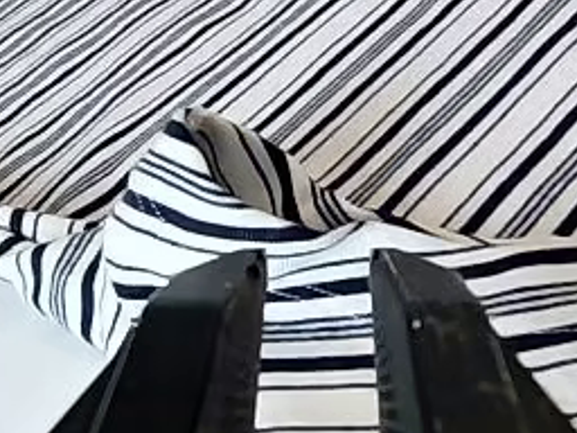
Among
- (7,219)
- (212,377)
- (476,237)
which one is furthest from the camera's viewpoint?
(7,219)

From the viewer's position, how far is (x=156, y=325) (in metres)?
0.07

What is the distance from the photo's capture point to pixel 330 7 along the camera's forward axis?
0.25m

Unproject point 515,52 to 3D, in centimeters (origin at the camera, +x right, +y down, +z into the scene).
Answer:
(6.8, -4.9, 20.1)

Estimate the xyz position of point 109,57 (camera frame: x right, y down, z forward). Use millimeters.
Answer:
(-69, -61, 272)

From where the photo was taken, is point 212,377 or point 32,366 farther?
point 32,366

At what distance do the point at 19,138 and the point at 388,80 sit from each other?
134 mm

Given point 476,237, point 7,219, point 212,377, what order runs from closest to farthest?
1. point 212,377
2. point 476,237
3. point 7,219

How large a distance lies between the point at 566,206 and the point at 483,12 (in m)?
0.09

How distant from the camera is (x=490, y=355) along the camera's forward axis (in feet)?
0.22

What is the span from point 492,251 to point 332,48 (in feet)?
0.37

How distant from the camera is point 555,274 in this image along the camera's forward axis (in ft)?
0.45

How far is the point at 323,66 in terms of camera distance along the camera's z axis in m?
0.23

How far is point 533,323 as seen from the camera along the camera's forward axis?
13.1 centimetres

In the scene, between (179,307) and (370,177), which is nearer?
(179,307)

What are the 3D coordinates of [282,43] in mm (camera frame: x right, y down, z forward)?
(-2, -61, 243)

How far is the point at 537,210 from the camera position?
0.16 meters

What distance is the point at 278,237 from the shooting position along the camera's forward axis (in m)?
0.14

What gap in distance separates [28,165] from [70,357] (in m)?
0.09

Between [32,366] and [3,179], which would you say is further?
[3,179]

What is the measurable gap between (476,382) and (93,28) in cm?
26.5

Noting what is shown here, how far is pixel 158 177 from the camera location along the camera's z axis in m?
0.16
